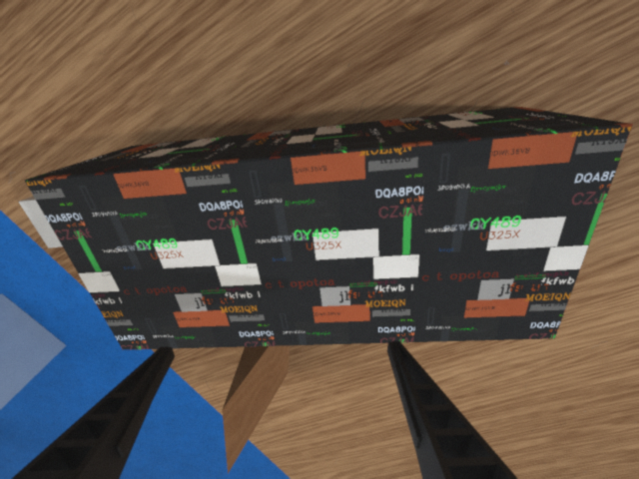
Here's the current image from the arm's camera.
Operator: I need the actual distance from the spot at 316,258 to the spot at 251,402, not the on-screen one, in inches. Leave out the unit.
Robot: 5.9
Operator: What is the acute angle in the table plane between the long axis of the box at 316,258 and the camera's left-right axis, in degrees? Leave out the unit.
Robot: 6
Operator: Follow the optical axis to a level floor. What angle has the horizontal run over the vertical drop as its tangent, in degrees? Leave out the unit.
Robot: 28
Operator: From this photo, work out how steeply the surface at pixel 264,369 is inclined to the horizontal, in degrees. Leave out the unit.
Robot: 71
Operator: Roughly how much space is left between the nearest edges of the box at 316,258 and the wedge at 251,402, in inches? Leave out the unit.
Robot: 1.6
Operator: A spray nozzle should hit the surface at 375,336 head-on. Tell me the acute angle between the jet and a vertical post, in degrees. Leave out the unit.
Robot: 0
